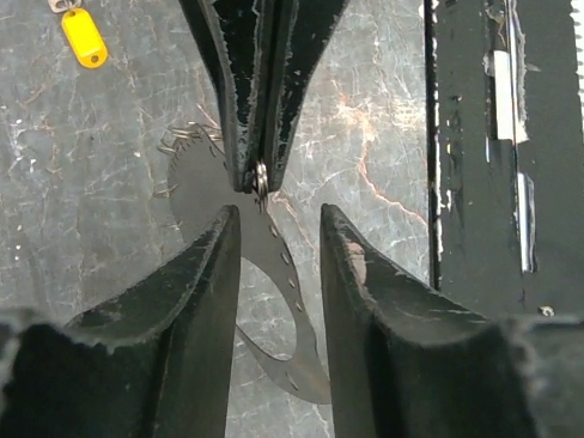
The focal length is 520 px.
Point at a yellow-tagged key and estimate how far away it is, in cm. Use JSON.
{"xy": [77, 22], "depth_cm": 38.2}
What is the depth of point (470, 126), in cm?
38.8
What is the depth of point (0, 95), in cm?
37.3
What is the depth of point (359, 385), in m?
0.068
